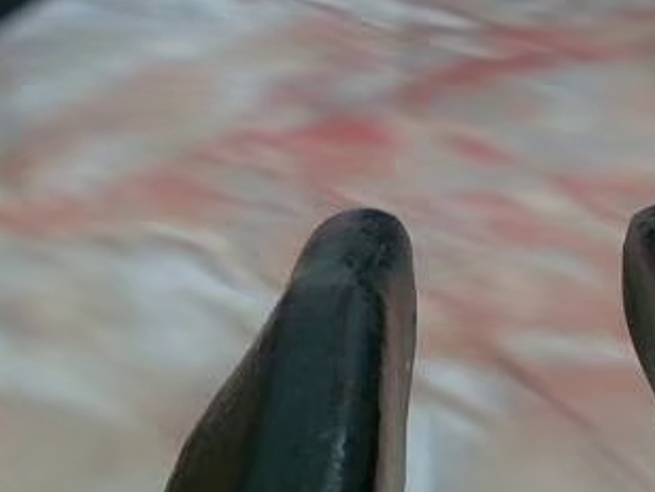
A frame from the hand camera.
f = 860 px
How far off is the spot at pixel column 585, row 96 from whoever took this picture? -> 38 cm.
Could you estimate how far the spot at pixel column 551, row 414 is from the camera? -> 22 cm.
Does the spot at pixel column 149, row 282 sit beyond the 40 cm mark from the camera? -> No.
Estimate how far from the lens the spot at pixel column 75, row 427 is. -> 23 cm.
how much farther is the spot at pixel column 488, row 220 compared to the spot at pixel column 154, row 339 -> 4 cm.
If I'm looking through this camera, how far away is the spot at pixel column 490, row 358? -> 24 cm.
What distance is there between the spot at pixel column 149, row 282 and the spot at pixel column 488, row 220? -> 11 cm.
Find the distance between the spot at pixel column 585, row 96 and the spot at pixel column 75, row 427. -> 26 cm.
